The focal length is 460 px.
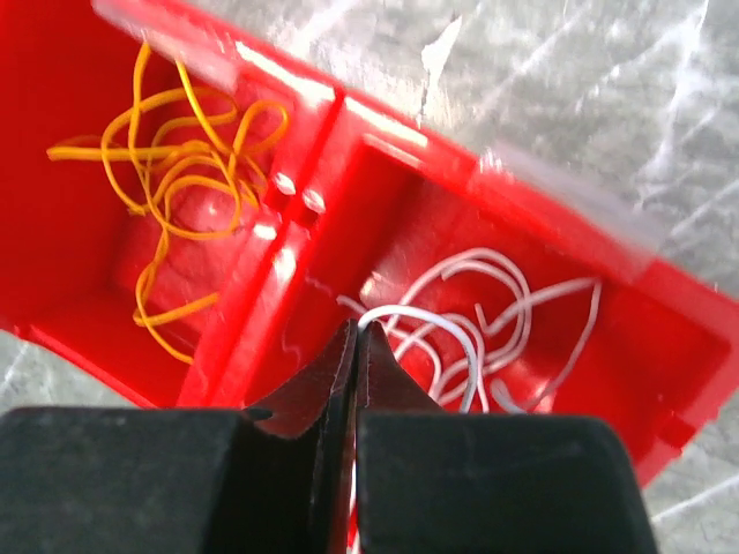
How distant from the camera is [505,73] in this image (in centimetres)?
17.5

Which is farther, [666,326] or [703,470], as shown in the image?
[703,470]

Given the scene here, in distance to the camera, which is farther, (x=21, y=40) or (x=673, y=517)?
(x=673, y=517)

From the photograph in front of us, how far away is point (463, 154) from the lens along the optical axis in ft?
0.364

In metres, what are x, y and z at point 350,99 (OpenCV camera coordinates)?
(-0.007, -0.045, 0.115)

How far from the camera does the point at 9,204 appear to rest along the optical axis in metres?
0.169

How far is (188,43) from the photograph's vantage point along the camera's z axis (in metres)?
0.120

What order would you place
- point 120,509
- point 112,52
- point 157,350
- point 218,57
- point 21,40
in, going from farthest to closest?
point 157,350 > point 112,52 > point 21,40 > point 218,57 > point 120,509

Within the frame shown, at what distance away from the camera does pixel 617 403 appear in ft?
0.465

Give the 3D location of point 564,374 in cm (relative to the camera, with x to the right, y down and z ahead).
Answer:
(7.7, 4.1, 18.8)

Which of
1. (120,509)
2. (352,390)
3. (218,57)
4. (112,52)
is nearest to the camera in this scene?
(120,509)

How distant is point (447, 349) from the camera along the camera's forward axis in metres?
0.201

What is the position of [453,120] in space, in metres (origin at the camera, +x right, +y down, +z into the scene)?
(0.030, -0.063, 0.184)

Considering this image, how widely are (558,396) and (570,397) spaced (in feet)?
0.038

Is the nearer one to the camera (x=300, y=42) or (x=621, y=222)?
(x=621, y=222)

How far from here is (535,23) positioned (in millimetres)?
168

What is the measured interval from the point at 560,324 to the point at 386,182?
3.74 inches

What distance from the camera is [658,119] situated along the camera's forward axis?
16.5 cm

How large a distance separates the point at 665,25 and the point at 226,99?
0.174 m

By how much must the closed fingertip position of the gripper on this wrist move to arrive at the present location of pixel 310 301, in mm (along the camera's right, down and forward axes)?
(-17, -10, 1)

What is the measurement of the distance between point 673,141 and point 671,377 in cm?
9.5

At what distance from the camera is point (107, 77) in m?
0.174

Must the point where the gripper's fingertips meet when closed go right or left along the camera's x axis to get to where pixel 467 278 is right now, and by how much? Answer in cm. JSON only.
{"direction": "right", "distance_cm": 4.3}

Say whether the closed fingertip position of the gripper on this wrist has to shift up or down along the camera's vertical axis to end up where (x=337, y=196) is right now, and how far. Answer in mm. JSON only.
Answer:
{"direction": "up", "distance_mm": 39}

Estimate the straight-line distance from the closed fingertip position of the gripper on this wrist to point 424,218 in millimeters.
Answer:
65

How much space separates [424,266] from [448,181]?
0.086 metres

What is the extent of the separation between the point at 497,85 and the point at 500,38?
0.056 ft
